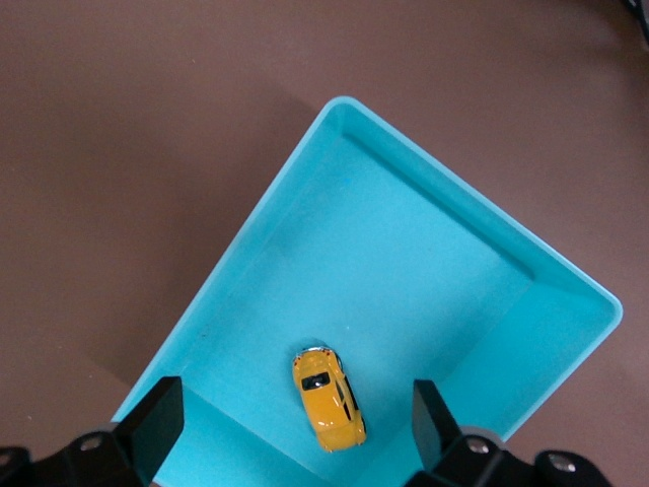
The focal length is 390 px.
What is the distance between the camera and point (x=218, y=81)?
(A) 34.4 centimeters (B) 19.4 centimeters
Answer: A
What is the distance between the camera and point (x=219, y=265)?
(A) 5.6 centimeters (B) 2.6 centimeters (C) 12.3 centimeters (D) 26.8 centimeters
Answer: D
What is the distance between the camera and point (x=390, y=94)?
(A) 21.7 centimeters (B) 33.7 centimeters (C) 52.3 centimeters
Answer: B
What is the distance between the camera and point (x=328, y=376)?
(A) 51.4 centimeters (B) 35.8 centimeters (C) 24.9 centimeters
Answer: B
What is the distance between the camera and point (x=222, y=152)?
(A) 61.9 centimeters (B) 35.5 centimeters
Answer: B
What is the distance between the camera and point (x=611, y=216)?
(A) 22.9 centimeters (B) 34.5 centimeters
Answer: B
